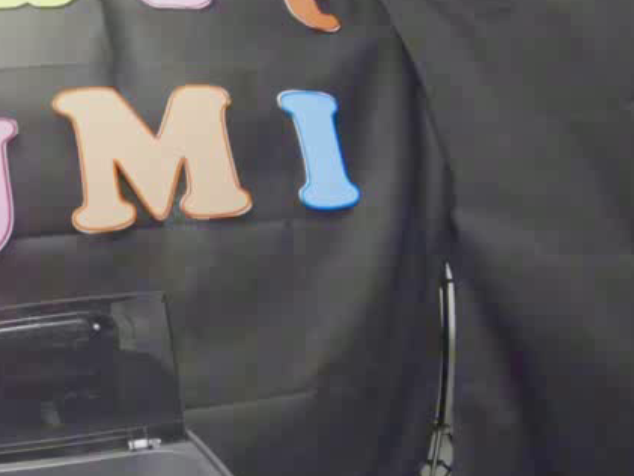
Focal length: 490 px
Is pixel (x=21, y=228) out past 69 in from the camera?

no

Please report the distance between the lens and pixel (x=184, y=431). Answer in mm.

599 mm

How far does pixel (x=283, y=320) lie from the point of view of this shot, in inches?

37.4 in

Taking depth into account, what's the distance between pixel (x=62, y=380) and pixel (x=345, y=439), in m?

0.672 m

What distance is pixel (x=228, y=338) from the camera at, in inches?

34.9 in

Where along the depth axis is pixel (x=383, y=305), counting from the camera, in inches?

41.7 in

